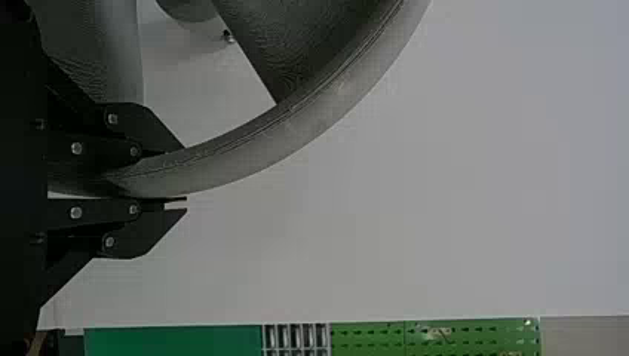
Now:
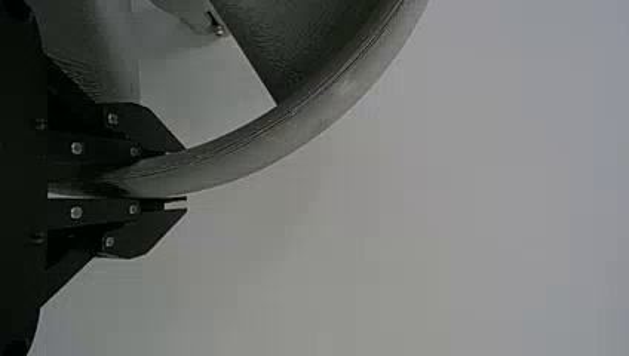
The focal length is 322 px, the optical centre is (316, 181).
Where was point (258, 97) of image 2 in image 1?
[260, 96]
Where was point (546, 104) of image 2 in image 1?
[499, 103]
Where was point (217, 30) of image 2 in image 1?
[228, 38]
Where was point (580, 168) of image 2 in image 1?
[524, 156]
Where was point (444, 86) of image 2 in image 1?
[415, 87]
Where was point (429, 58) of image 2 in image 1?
[403, 63]
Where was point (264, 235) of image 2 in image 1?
[267, 209]
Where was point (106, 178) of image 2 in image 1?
on the gripper
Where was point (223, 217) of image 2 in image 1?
[233, 195]
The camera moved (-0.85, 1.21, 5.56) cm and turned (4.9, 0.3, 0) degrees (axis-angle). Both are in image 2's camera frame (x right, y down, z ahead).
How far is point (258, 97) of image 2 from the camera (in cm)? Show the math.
In image 1: (260, 96)
Lens distortion: small
With the camera's turn undone = (260, 96) rotated by (-4.9, -0.3, 0) degrees = (259, 125)
Shift in y = 125 - 97 = 28 px
Pixels from centre = 125 - 181 = -56 px
Depth = (focal length * move down - pixels from centre * move ahead) / shift = (322 * 1.21 - (-56) * 5.56) / 28 = (389.62 - (-311.36)) / 28 = 700.98 / 28 = 25.0 cm
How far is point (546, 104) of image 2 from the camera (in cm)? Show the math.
In image 1: (499, 103)
Lens distortion: small
With the camera's turn undone = (499, 103) rotated by (-4.9, -0.3, 0) degrees = (494, 132)
Shift in x = 494 - 546 = -52 px
Pixels from centre = 494 - 316 = 178 px
Depth = (focal length * move right - pixels from centre * move ahead) / shift = (322 * (-0.85) - 178 * 5.56) / (-52) = (-273.7 - 989.68) / (-52) = -1263.38 / (-52) = 24.3 cm
